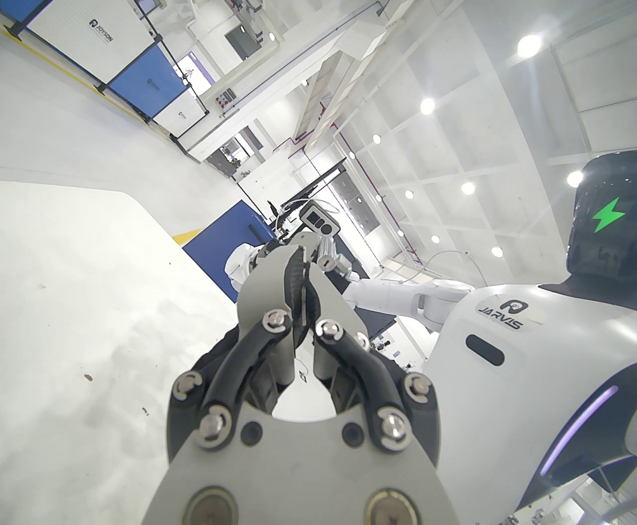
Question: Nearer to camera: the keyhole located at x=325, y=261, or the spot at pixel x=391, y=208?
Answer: keyhole located at x=325, y=261

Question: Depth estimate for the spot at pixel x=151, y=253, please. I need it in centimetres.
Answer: 57.2

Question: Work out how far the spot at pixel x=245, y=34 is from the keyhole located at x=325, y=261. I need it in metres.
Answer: 6.703

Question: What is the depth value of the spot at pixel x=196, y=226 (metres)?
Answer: 3.030

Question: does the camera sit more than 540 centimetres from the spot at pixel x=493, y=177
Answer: no

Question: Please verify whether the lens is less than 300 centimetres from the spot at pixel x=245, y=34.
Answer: no

